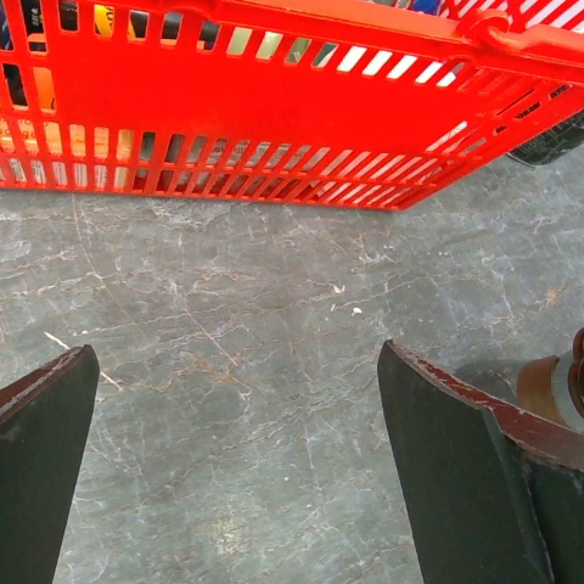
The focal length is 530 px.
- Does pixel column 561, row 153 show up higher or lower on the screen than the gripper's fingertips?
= higher
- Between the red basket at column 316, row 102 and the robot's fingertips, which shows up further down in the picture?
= the robot's fingertips
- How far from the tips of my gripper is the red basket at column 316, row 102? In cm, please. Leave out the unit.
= 21.3
